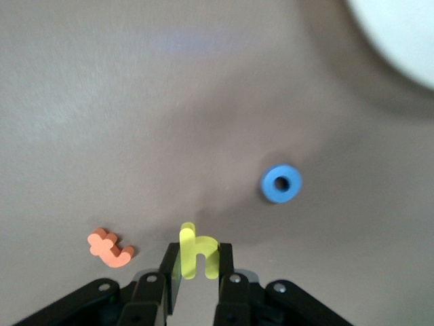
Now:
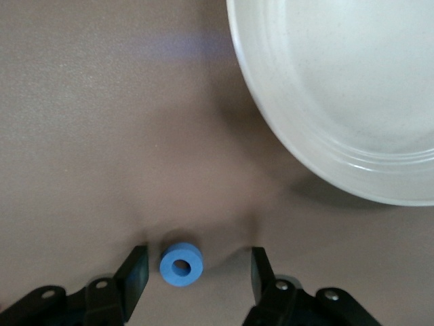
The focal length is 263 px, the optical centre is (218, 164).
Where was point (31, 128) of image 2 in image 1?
[147, 67]
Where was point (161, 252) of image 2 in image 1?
[259, 175]
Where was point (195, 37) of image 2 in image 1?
out of view
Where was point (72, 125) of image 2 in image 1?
[182, 61]
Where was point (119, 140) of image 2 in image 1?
[222, 71]
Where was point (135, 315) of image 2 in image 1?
[237, 238]
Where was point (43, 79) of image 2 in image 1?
[157, 21]
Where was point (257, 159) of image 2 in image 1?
[343, 78]
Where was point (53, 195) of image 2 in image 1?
[166, 128]
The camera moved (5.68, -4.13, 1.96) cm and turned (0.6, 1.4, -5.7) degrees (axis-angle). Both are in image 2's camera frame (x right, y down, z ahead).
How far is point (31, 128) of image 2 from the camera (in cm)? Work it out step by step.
Same point in image 1: (147, 67)
Lens distortion: small
Corrected for the turn = (147, 67) rotated by (-0.6, -1.4, 5.7) degrees = (150, 63)
Disparity in x = 150 - 31 = 119 px
Pixels from centre = 150 - 218 = -68 px
Depth = (focal length · move right - pixels from centre · move ahead) / disparity = (263 · 5.68 - (-68) · 1.96) / 119 = (1493.84 - (-133.28)) / 119 = 1627.12 / 119 = 13.7 cm
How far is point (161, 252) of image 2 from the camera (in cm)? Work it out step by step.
Same point in image 1: (259, 175)
Lens distortion: small
Corrected for the turn = (259, 175) rotated by (-0.6, -1.4, 5.7) degrees = (251, 181)
Disparity in x = 251 - 161 = 90 px
Pixels from centre = 251 - 218 = 33 px
Depth = (focal length · move right - pixels from centre · move ahead) / disparity = (263 · 5.68 - 33 · 1.96) / 90 = (1493.84 - 64.68) / 90 = 1429.16 / 90 = 15.9 cm
